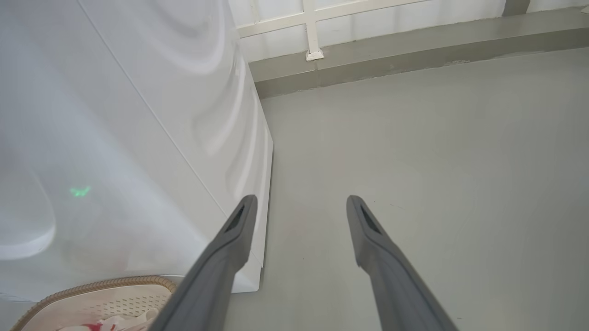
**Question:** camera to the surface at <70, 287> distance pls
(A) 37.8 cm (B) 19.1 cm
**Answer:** A

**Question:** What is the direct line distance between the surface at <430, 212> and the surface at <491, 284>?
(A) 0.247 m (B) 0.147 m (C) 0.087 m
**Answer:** B

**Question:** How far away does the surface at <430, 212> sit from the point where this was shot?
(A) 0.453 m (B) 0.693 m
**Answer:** A

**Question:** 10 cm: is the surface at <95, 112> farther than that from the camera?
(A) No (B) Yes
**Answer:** B

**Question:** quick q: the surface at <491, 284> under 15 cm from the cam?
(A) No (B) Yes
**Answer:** A

